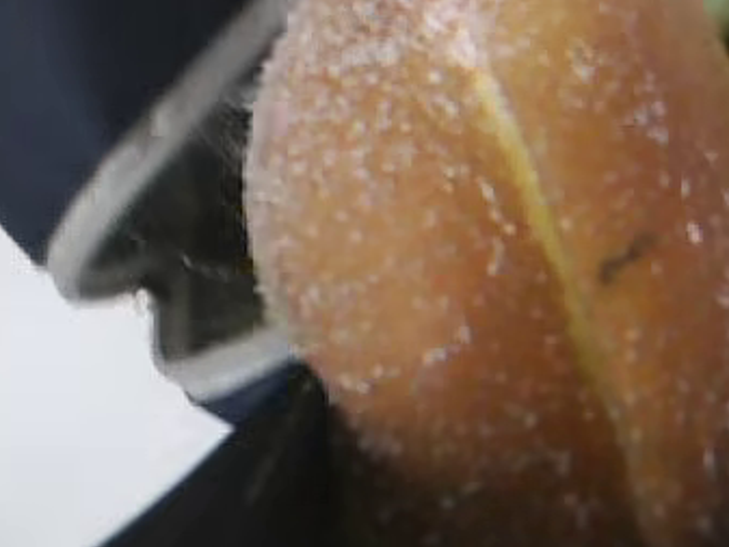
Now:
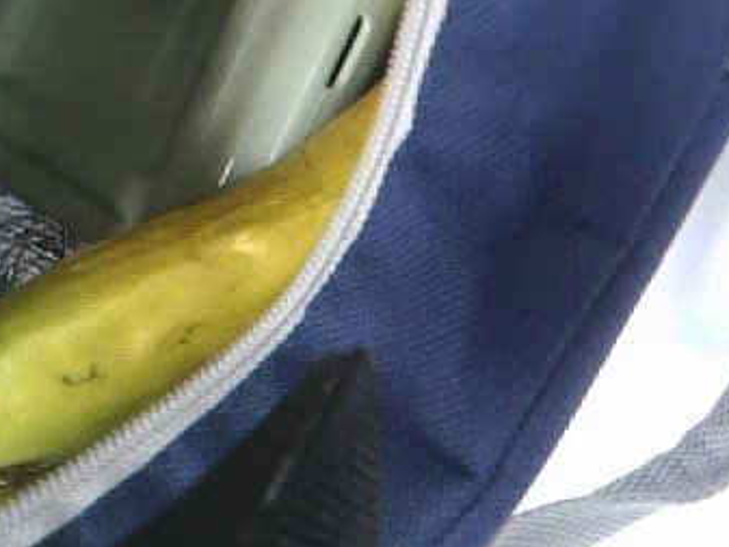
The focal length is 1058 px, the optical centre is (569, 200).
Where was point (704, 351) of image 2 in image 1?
out of view
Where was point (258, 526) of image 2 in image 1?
on the gripper
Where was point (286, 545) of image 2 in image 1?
on the gripper
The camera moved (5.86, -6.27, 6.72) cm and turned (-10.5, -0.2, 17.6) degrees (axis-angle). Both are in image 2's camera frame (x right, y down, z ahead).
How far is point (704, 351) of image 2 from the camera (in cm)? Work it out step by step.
Match in image 1: out of view, so can't triangulate
Depth by eye: about 28.8 cm
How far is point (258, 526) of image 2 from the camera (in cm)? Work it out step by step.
Match in image 1: it moves with the camera, so can't triangulate
Depth by eye: about 8.2 cm
